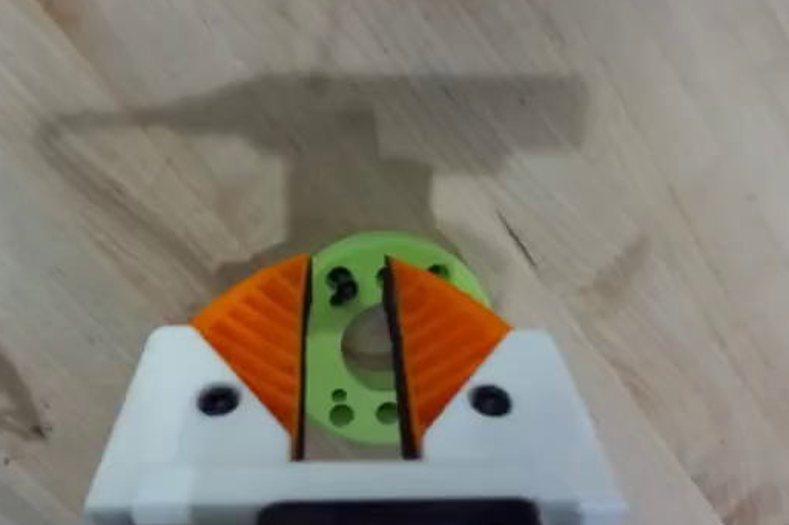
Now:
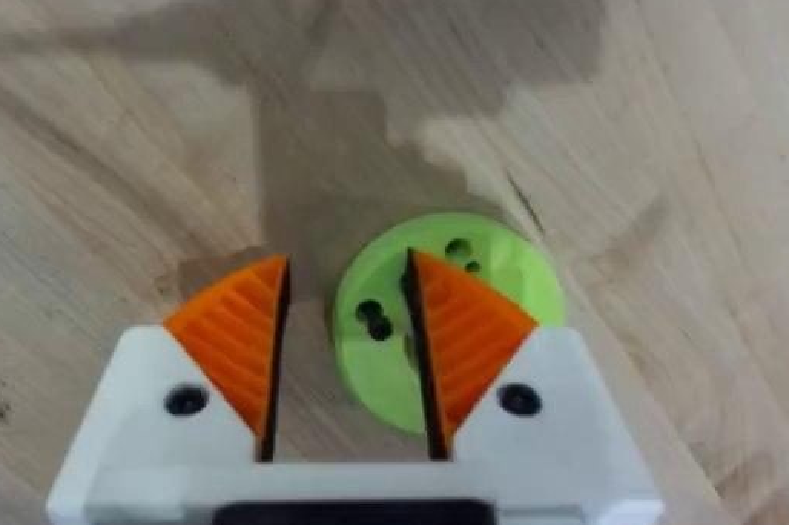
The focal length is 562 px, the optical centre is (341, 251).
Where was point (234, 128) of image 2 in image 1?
[258, 175]
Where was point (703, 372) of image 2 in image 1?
[698, 401]
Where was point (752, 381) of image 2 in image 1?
[748, 411]
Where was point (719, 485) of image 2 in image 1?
[726, 519]
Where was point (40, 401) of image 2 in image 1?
[79, 422]
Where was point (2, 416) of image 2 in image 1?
[43, 436]
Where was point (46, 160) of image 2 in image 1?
[98, 203]
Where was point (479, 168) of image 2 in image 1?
[474, 208]
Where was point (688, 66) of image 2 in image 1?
[655, 119]
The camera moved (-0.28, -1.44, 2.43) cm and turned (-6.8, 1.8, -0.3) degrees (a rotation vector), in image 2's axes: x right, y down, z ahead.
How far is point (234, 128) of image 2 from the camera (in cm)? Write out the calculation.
Same point in image 1: (258, 175)
Lens distortion: small
With the camera's turn undone = (258, 175) rotated by (6.8, -1.8, 0.3) degrees = (238, 105)
Disparity in y = 105 − 128 = -23 px
Pixels from centre = 105 − 251 = -146 px
Depth = (focal length × move down − pixels from centre × move ahead) / disparity = (562 × (-1.44) − (-146) × 2.43) / (-23) = (-809.28 − (-354.78)) / (-23) = -454.5 / (-23) = 19.8 cm
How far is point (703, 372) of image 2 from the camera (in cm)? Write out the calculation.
Same point in image 1: (698, 401)
Lens distortion: small
With the camera's turn undone = (698, 401) rotated by (6.8, -1.8, 0.3) degrees = (665, 331)
Disparity in y = 331 − 372 = -41 px
Pixels from centre = 331 − 251 = 80 px
Depth = (focal length × move down − pixels from centre × move ahead) / disparity = (562 × (-1.44) − 80 × 2.43) / (-41) = (-809.28 − 194.4) / (-41) = -1003.68 / (-41) = 24.5 cm
